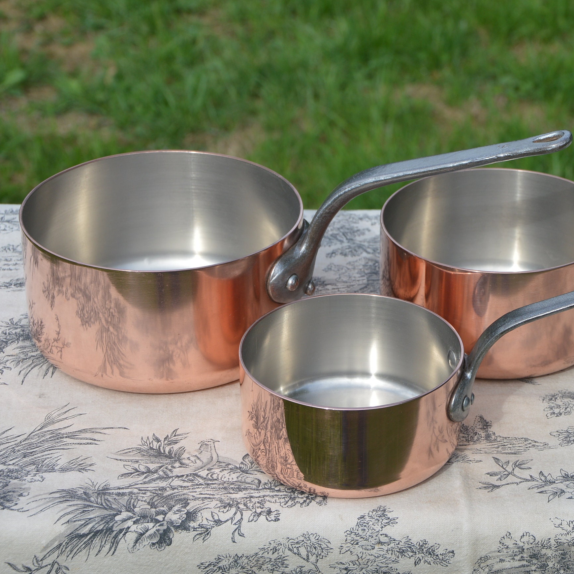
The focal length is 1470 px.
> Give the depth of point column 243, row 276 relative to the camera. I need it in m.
0.798 m.
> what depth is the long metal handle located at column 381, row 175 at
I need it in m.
0.802 m.
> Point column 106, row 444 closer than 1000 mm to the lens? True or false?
True.
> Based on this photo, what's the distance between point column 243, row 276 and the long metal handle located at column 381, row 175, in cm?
9.3 cm.
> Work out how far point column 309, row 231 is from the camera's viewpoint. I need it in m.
0.820 m.
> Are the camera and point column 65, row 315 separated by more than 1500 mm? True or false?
False.
